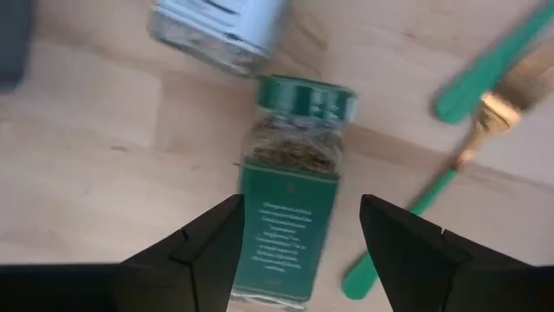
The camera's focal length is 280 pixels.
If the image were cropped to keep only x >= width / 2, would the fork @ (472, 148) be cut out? No
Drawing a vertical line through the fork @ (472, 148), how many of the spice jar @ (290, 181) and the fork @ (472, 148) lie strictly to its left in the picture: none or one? One
